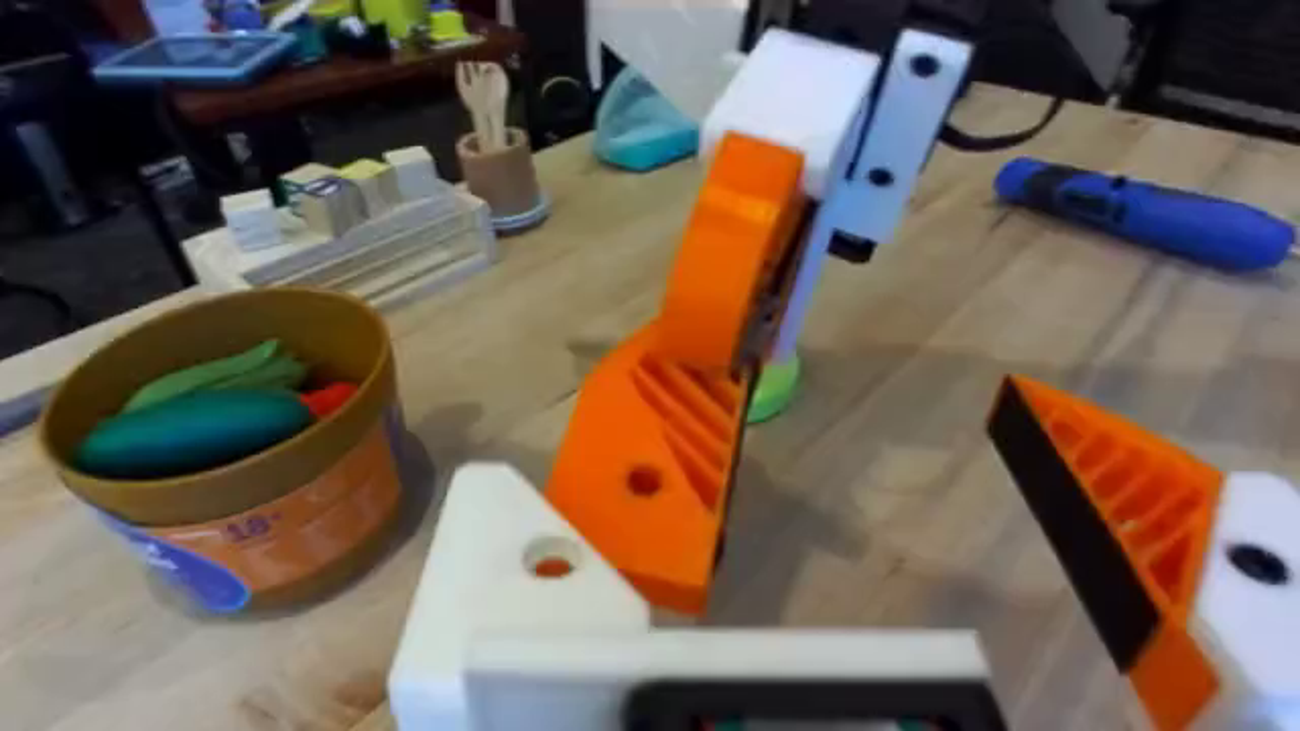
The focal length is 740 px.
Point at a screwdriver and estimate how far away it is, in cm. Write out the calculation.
Pixel: (1215, 232)
Endpoints: (1139, 242), (1153, 185)
Size in the image = sqrt((1153 - 1139)**2 + (242 - 185)**2) = 59 px
True size ~ 4.3 cm
Depth = focal length * true size / size in the image = 740 * 4.3 / 59 = 53.9 cm
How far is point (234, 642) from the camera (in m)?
0.326
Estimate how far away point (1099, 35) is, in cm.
187.4
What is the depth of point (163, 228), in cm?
131.3
